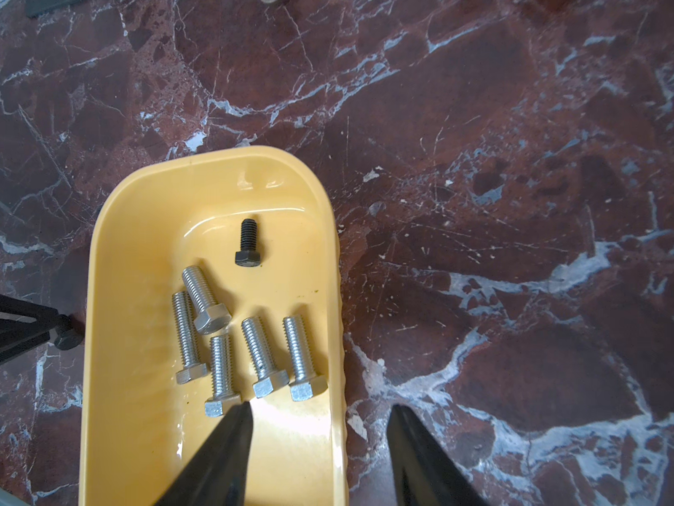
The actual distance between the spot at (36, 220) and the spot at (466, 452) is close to 17 inches.
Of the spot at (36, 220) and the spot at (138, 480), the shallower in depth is the spot at (138, 480).
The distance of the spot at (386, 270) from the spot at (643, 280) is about 5 inches.
